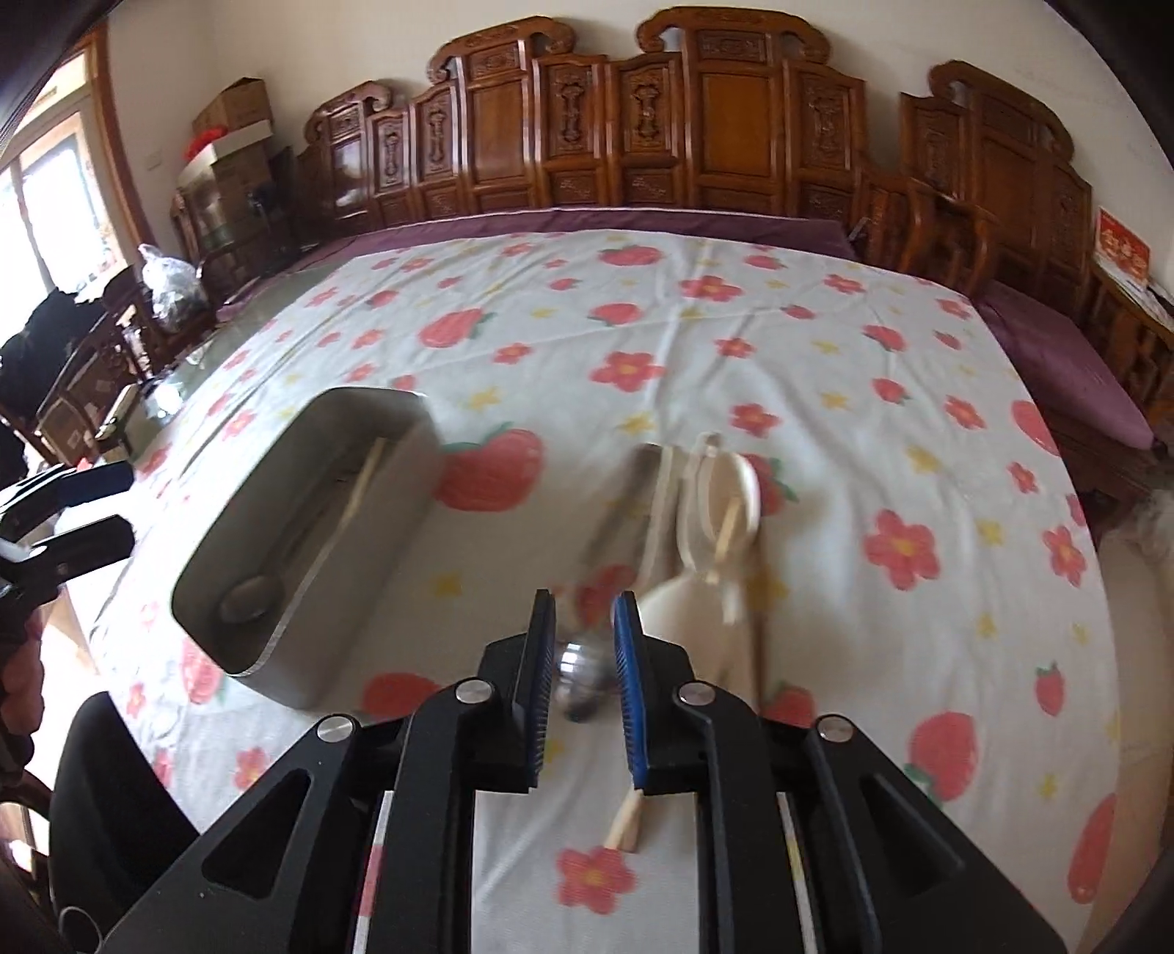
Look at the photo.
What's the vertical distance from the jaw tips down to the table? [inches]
Approximately 3.5 in.
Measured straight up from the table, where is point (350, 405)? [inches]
Approximately 1.5 in.
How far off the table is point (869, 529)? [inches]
Approximately 0.0 in.
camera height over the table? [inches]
Approximately 8.3 in.
